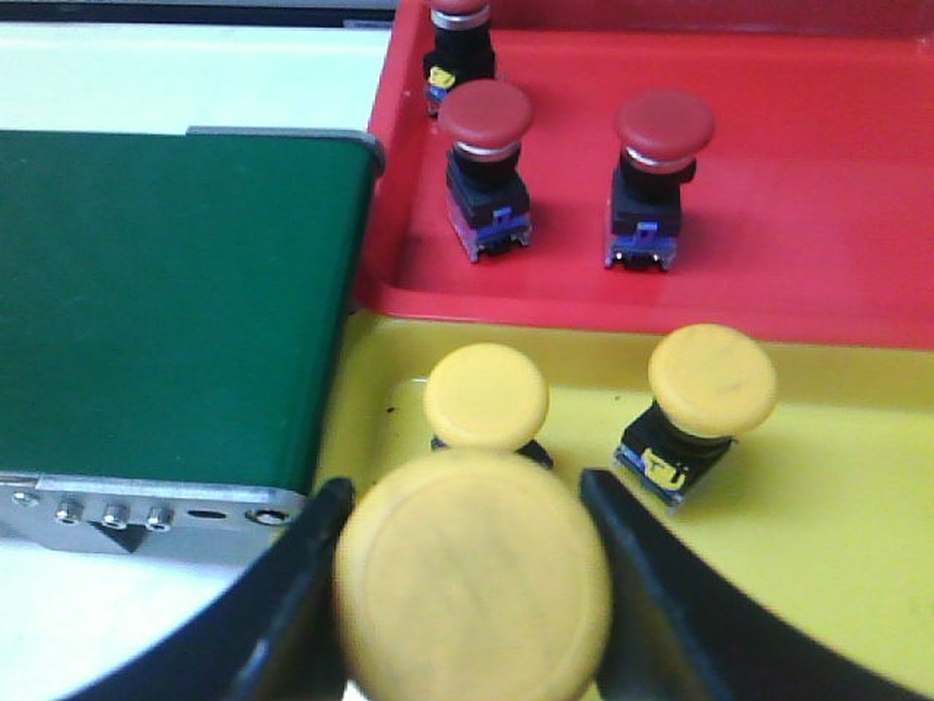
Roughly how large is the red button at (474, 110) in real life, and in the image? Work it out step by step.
True span ≈ 3.6 cm
Endpoints: (443, 101), (529, 126)
Span in the image = √((529 − 443)² + (126 − 101)²) = 90 px
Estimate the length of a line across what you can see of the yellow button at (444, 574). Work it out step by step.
True span ≈ 3.3 cm
Endpoints: (336, 574), (607, 574)
Span in the image = 607 − 336 = 271 px
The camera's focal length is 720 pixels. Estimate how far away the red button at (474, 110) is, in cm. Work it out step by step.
Depth = focal length × true span ÷ span in the image = 720 × 3.6 ÷ 90 = 28.8 cm
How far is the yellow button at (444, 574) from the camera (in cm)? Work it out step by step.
Depth = focal length × true span ÷ span in the image = 720 × 3.3 ÷ 271 = 8.8 cm
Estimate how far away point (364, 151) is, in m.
0.291
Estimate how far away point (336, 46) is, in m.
0.442
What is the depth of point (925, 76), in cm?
40.7
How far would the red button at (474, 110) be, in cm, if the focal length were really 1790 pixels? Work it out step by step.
Depth = focal length × true span ÷ span in the image = 1790 × 3.6 ÷ 90 = 71.6 cm
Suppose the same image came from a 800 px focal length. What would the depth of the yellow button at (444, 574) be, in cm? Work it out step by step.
Depth = focal length × true span ÷ span in the image = 800 × 3.3 ÷ 271 = 9.7 cm
